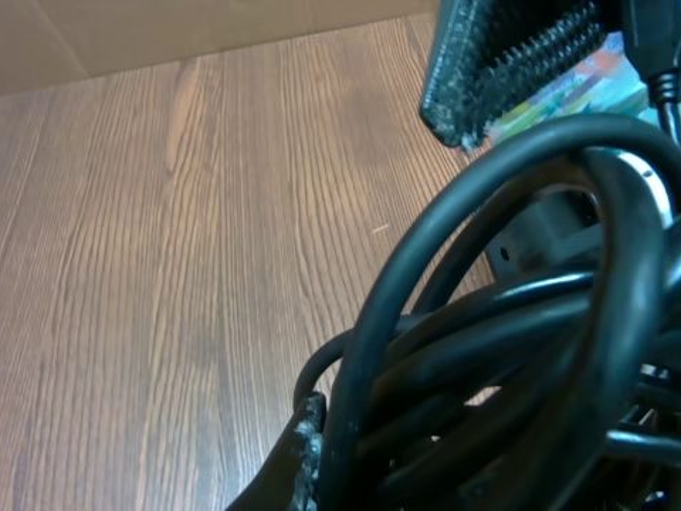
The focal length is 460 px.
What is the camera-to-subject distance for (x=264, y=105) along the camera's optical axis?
0.68 m

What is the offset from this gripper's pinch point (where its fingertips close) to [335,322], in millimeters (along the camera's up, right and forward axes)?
(-35, -9, 380)

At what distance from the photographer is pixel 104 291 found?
541 mm

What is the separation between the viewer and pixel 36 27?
70.6 cm

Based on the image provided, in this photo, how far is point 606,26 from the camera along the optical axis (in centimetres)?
14.3

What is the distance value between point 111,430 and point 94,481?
0.04 m

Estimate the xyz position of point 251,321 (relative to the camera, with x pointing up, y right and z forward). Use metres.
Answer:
(-0.069, -0.092, 0.491)

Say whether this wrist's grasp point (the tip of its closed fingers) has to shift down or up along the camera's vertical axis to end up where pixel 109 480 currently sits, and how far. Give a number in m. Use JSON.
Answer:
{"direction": "down", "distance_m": 0.169}

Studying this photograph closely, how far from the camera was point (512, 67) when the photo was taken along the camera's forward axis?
126mm

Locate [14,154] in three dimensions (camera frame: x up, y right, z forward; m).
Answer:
(0.149, -0.476, 0.699)

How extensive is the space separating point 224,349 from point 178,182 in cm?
25.7

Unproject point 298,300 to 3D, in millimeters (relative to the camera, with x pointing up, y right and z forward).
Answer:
(-48, -44, 497)

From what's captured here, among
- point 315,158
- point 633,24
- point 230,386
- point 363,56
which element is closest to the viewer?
point 633,24

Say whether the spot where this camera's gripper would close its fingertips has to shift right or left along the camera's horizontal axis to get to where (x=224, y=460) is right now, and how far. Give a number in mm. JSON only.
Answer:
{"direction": "left", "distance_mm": 108}

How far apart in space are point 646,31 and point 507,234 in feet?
0.71

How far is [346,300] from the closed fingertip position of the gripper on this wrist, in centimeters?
39.3

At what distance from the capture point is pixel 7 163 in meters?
0.69

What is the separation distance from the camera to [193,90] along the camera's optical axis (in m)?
0.72

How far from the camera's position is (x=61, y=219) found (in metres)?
0.61

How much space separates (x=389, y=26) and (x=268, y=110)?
0.26 m

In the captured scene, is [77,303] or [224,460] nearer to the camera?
[224,460]

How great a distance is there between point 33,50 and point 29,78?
0.194 ft

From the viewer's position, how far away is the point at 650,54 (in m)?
0.13

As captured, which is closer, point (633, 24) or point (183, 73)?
point (633, 24)

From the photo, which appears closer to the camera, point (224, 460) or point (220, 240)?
point (224, 460)

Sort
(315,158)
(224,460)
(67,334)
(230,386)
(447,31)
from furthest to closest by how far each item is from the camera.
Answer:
1. (315,158)
2. (67,334)
3. (230,386)
4. (224,460)
5. (447,31)

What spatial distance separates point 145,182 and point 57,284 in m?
0.17
